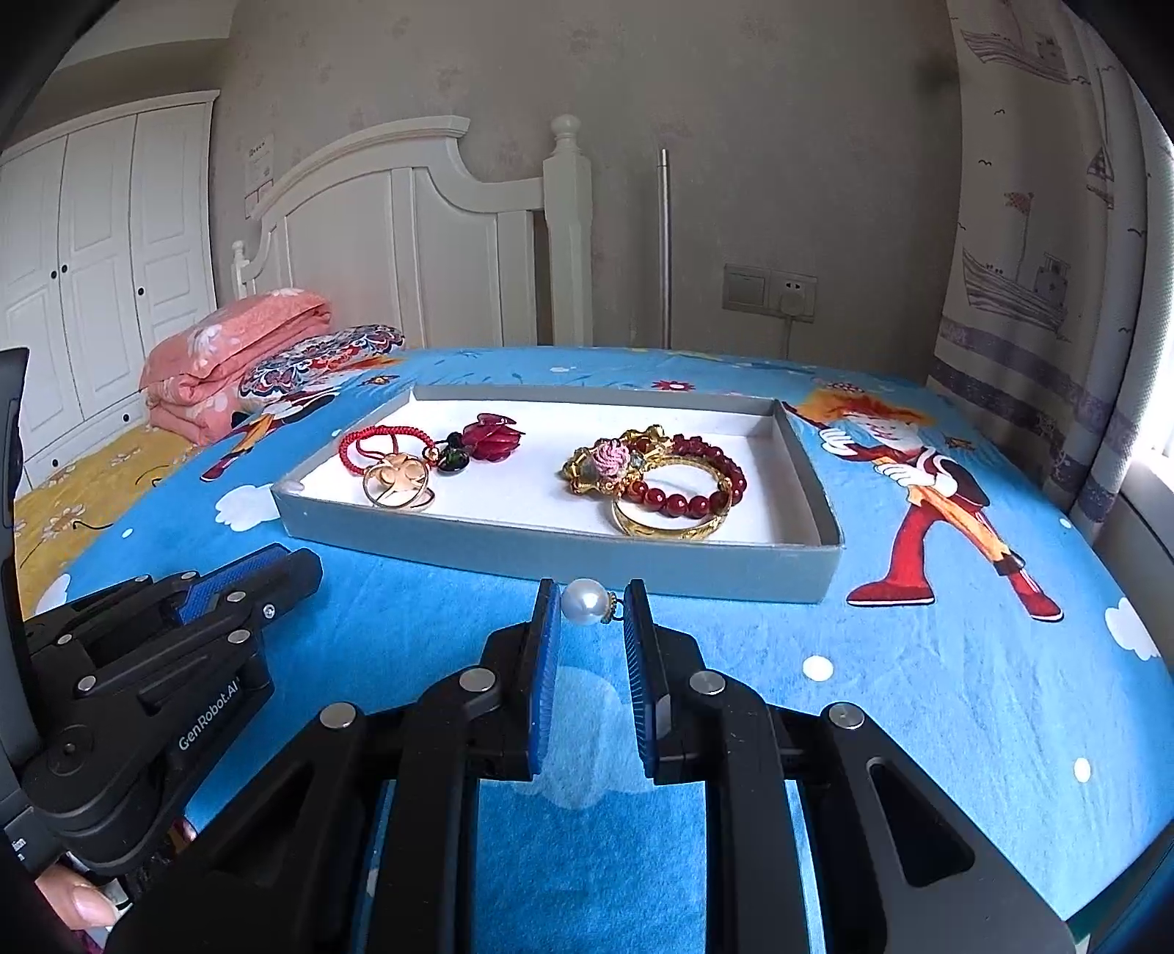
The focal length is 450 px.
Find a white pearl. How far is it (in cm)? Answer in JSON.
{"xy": [585, 597], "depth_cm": 12.3}
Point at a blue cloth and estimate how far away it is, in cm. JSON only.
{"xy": [588, 859], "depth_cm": 9.5}
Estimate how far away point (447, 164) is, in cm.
78.5
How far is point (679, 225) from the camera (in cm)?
73.7
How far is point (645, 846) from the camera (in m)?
0.098
